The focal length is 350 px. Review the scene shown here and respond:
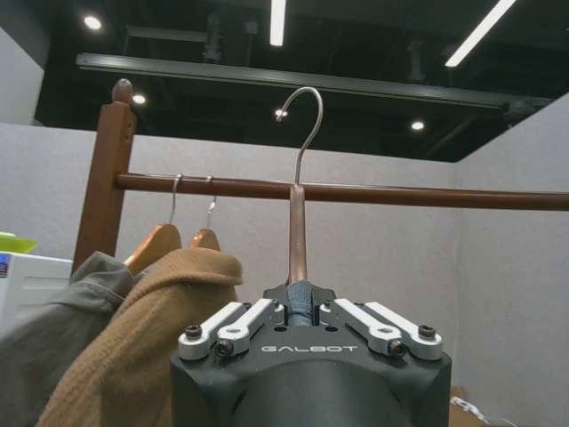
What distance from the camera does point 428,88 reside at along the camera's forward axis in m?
3.83

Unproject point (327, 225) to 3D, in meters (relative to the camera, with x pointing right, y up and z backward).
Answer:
(0.284, -0.060, -2.158)

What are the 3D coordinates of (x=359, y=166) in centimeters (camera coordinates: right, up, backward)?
(49.3, 31.0, -220.9)

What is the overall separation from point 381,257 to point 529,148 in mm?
1005

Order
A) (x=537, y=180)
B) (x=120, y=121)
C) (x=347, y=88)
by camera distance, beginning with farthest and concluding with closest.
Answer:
(x=347, y=88)
(x=537, y=180)
(x=120, y=121)

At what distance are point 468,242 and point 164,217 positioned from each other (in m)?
1.78

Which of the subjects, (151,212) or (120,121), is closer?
(120,121)

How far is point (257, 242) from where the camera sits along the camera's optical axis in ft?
6.91

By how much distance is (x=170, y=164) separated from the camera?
2068mm

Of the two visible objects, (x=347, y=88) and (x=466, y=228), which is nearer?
(x=466, y=228)

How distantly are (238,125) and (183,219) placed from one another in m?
2.12

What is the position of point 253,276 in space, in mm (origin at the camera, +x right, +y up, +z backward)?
(-164, -357, -2064)

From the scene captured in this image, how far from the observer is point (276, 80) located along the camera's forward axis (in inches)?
154.16

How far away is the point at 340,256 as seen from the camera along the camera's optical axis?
2125 millimetres

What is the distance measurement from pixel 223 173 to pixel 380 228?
1.03 meters

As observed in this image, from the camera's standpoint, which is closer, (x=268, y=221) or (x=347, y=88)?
(x=268, y=221)

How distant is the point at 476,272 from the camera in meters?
1.85

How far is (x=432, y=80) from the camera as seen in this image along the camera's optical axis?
4.01 metres

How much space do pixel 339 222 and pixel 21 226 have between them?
186.4 cm

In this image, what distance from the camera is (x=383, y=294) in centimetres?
209.5

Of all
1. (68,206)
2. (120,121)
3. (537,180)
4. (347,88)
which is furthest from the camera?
(347,88)

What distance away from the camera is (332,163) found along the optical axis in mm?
2188

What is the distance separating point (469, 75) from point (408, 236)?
9.633 ft
